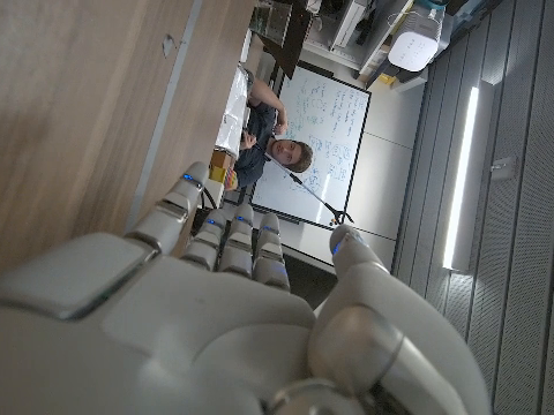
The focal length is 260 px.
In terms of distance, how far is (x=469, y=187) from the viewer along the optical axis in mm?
1665

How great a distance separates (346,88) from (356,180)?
0.756 metres

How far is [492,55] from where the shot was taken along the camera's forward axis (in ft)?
6.218

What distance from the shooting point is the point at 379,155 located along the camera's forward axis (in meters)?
2.456

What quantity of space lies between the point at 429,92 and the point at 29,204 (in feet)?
10.105

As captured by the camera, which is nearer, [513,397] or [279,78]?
[513,397]

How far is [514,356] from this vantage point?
1.203 m

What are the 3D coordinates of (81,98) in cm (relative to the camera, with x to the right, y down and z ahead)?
(-10.5, -5.4, 14.3)

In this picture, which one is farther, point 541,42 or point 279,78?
point 279,78

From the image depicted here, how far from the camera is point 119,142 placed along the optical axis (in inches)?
7.43

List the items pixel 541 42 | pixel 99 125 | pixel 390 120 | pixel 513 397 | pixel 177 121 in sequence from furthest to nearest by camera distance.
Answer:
1. pixel 390 120
2. pixel 541 42
3. pixel 513 397
4. pixel 177 121
5. pixel 99 125

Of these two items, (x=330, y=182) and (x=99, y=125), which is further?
(x=330, y=182)

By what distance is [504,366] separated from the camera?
1.227 metres

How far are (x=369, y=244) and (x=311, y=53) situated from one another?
170.7 centimetres

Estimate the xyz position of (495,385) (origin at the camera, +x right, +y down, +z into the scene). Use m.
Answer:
(1.108, 0.834, 1.240)

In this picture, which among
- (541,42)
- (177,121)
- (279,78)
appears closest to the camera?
(177,121)

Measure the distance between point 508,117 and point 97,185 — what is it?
7.308 ft

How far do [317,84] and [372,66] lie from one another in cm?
53.5

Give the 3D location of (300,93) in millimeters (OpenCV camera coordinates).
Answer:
(203, -885, 2174)

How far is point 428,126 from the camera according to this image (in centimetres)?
238.9

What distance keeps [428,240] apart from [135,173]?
7.293 feet

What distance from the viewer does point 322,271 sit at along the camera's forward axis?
77.4cm

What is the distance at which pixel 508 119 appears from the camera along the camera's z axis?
161.2 cm
